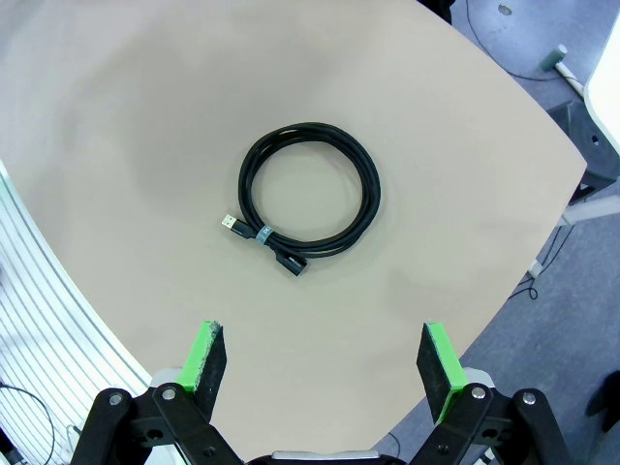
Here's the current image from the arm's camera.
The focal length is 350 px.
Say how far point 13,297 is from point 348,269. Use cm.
About 67.3 cm.
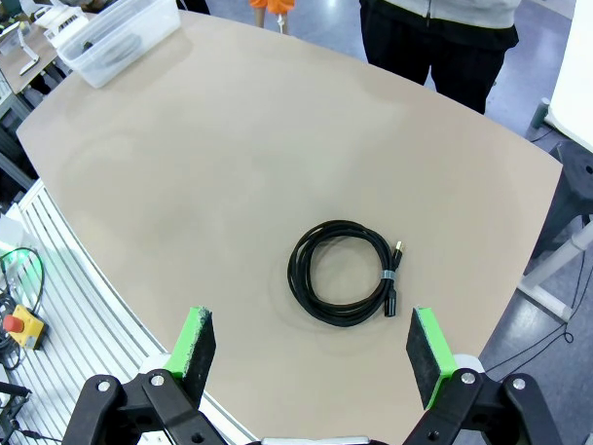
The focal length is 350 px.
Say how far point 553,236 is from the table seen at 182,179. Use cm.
About 136.3 cm.
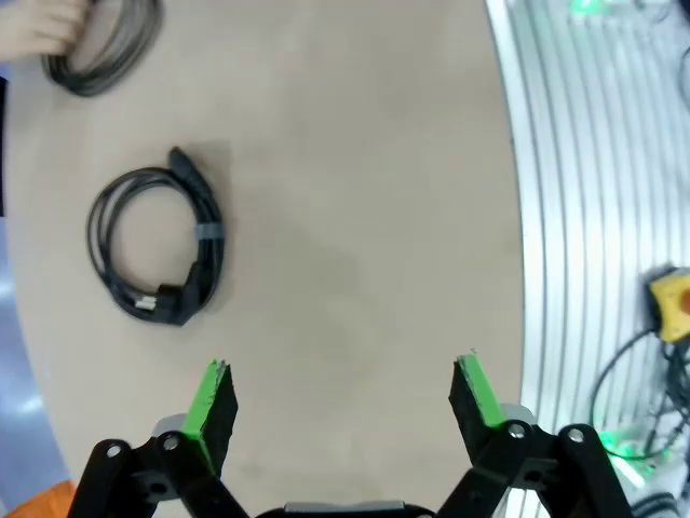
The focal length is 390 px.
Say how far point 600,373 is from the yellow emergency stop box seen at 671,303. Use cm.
About 14.4 cm.
